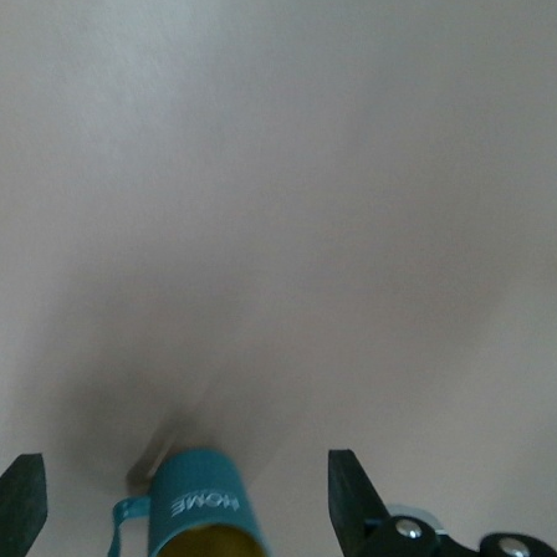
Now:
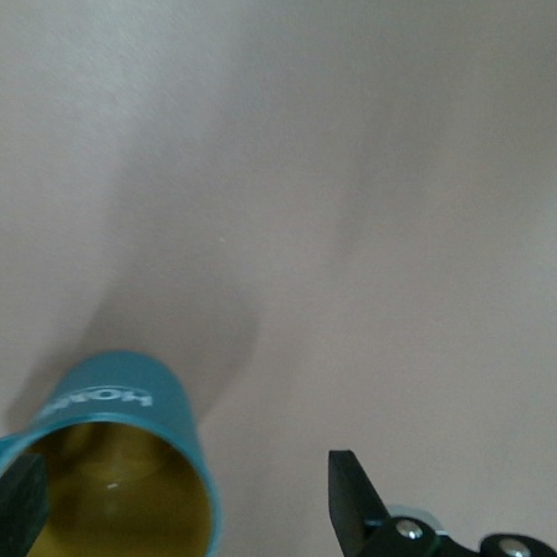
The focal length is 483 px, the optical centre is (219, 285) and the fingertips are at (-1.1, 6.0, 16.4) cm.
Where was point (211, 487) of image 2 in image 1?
[267, 545]
